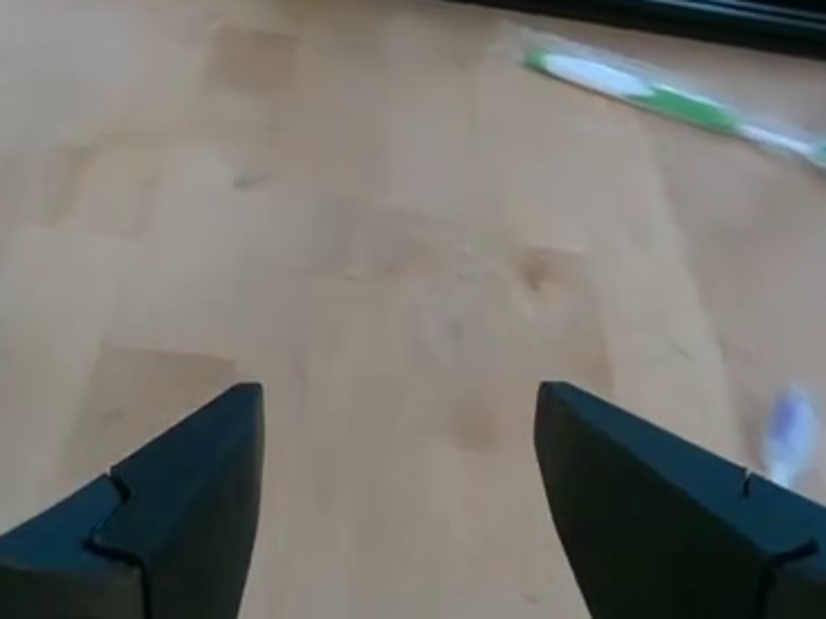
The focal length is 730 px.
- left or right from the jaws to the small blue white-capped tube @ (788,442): right
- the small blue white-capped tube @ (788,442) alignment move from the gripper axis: 6.1 inches right / 3.5 inches down
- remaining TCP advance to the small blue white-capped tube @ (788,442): 5.1 inches
